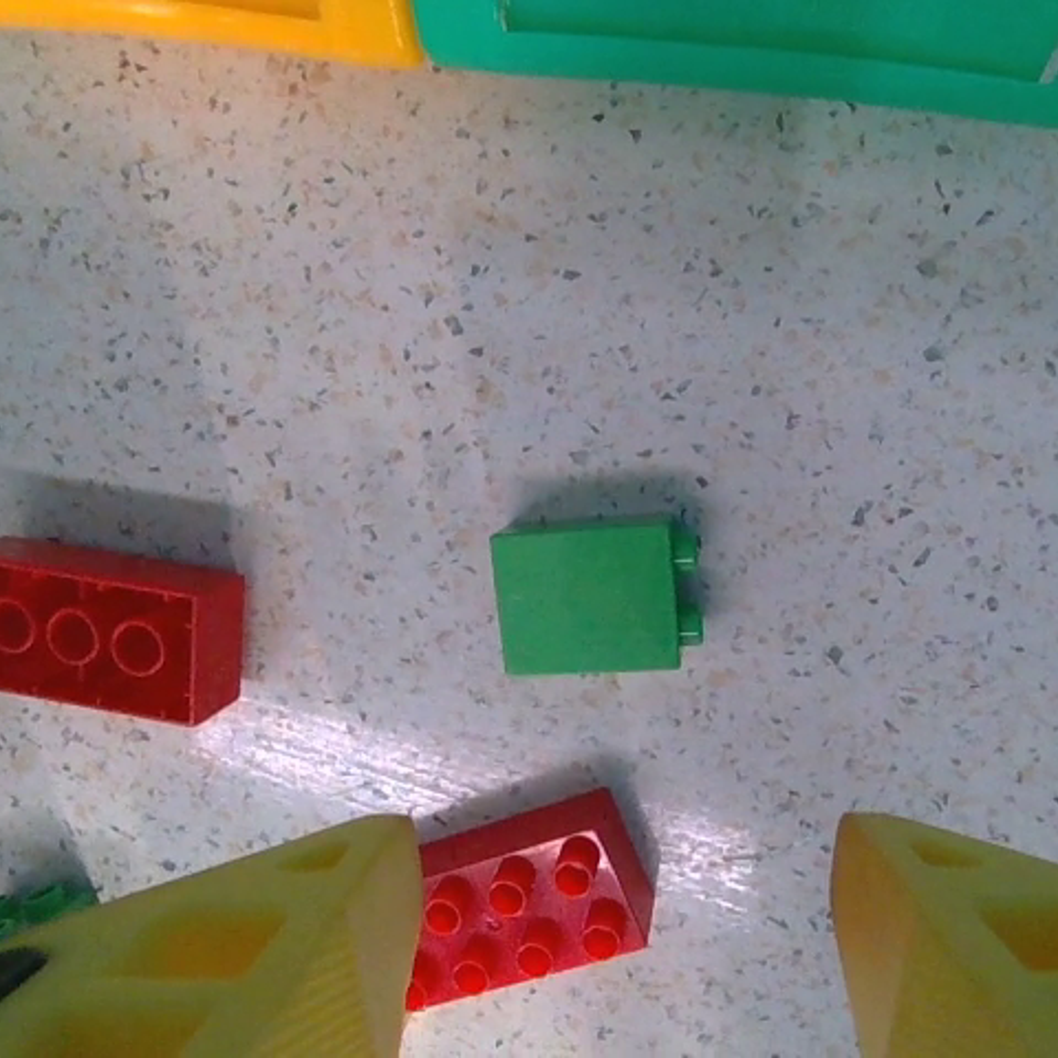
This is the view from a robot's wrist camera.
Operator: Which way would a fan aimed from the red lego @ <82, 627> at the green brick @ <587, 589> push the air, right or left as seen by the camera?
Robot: right
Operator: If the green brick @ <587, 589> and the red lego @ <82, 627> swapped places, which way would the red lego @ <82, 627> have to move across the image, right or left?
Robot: right
